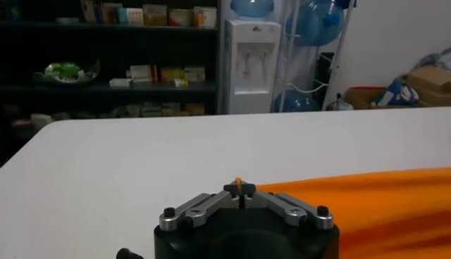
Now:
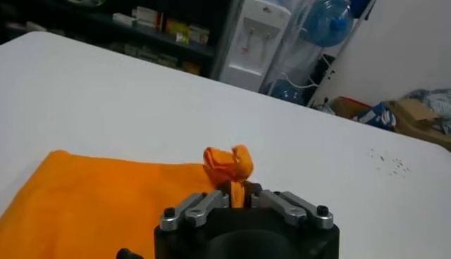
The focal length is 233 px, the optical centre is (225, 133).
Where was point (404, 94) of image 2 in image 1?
[414, 65]
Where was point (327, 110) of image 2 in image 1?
[342, 105]
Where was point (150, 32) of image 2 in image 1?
[148, 87]
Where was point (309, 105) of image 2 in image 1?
[323, 106]
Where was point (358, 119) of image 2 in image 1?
[376, 104]
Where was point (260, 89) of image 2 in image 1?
[271, 106]
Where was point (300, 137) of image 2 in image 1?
[377, 146]
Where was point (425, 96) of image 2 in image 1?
[437, 59]
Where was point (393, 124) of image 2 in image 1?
[416, 98]
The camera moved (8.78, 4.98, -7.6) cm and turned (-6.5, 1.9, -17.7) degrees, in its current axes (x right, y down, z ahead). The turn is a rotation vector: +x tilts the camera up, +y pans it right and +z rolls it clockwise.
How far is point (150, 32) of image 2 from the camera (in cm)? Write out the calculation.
Same point in image 1: (148, 87)
Lens distortion: small
With the camera's turn undone = (148, 87) rotated by (6.5, -1.9, 17.7) degrees = (159, 35)
Disparity in x = 159 - 150 = 9 px, too small to triangulate
Depth ~ 155.8 cm
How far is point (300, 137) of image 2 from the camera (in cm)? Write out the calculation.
Same point in image 1: (377, 146)
Lens distortion: small
With the camera's turn undone = (377, 146) rotated by (6.5, -1.9, 17.7) degrees = (358, 163)
Disparity in x = 358 - 300 = 58 px
Pixels from centre = 358 - 225 = 133 px
Depth = (focal length * move right - pixels from centre * move ahead) / disparity = (233 * 8.78 - 133 * (-7.6)) / 58 = (2045.74 - (-1010.8)) / 58 = 3056.54 / 58 = 52.7 cm
